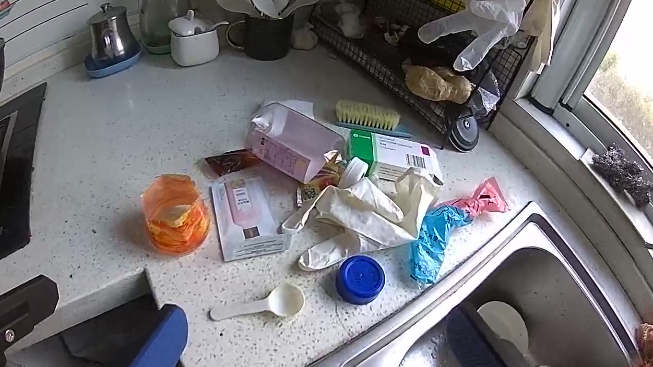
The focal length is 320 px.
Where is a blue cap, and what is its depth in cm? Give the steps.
Pixel: (360, 279)
Endpoints: (345, 301), (373, 259)
Size in the image = sqrt((373 - 345)^2 + (301 - 259)^2) = 50 px
Actual size ≈ 4.8 cm
Depth = focal length * actual size / size in the image = 320 * 4.8 / 50 = 30.7 cm
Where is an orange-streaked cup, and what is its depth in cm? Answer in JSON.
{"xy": [175, 215], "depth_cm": 25.0}
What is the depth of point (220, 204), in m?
0.328
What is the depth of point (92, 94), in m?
0.427
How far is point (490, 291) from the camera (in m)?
0.442
